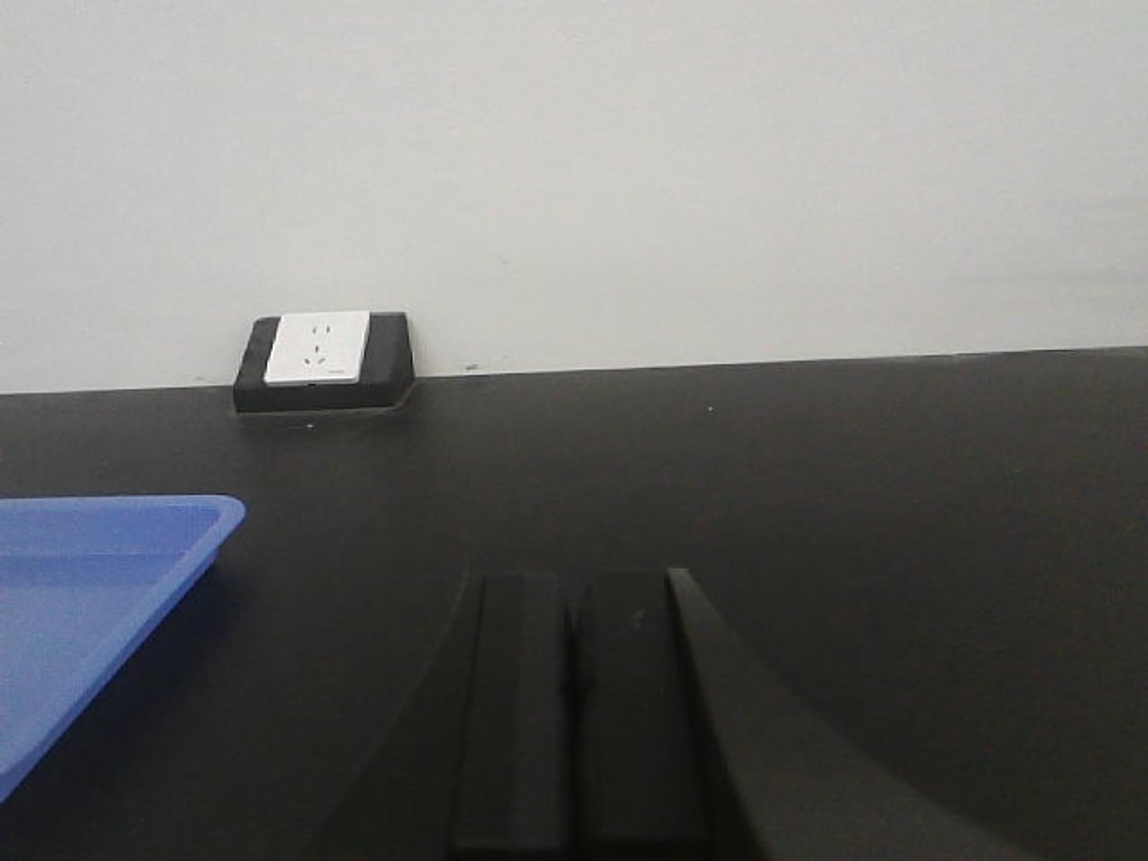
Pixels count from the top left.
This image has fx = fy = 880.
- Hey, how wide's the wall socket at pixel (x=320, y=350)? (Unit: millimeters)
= 88
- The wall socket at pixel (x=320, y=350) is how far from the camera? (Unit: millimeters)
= 832
